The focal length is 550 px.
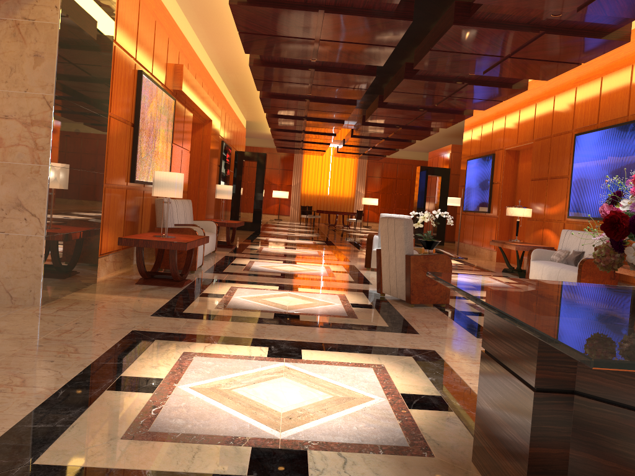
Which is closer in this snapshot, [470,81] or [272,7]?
[272,7]

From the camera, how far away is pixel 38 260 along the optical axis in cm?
465

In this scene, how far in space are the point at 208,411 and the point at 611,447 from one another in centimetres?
175

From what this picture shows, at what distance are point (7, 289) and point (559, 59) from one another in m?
7.18

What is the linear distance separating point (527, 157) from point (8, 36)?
10644mm

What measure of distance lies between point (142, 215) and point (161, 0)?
3157 mm

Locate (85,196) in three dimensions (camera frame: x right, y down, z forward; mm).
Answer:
(-2306, -191, 5456)

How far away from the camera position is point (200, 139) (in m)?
12.4

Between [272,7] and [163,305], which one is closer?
[163,305]

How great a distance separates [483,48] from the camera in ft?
24.0

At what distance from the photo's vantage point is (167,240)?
19.3ft

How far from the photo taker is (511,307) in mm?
1926

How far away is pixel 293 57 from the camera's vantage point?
8558 mm

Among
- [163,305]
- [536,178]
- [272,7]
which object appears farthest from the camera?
[536,178]

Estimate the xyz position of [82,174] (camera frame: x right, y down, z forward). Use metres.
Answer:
(-2.28, -0.40, 5.33)

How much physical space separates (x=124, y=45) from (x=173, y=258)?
2.62 metres

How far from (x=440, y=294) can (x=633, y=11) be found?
356 cm

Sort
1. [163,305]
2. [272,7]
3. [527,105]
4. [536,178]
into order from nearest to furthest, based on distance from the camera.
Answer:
[163,305] → [272,7] → [536,178] → [527,105]

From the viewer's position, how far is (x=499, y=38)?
6.86 metres

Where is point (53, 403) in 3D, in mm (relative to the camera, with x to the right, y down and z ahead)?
(-1267, 899, 2639)

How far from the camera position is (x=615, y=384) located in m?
1.76

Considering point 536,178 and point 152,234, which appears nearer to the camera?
point 152,234

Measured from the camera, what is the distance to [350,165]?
28995mm
